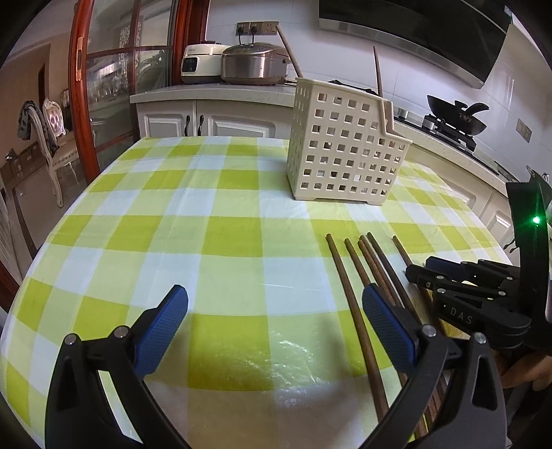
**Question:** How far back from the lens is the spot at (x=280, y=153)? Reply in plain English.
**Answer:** Looking through the camera, the spot at (x=280, y=153) is about 383 millimeters away.

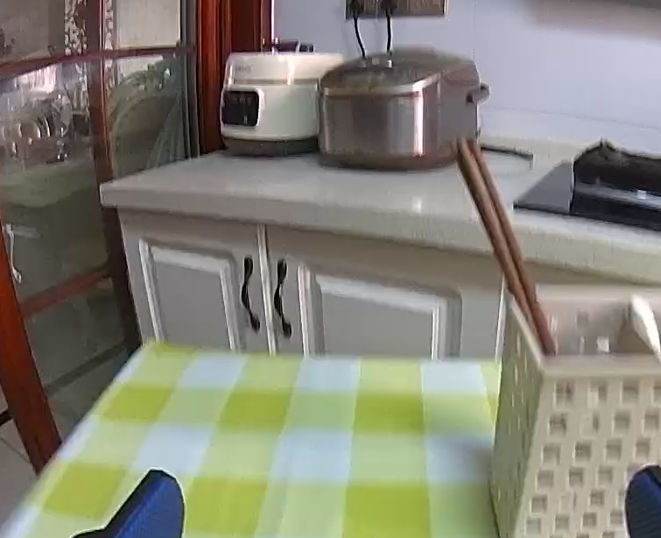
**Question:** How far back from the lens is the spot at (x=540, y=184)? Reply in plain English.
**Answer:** Looking through the camera, the spot at (x=540, y=184) is about 785 millimeters away.

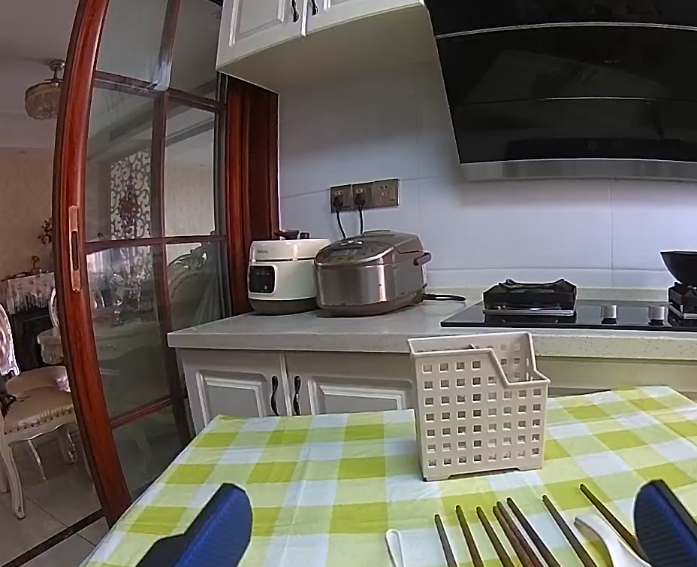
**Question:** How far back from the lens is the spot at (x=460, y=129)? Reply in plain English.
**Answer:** Looking through the camera, the spot at (x=460, y=129) is about 1239 millimeters away.

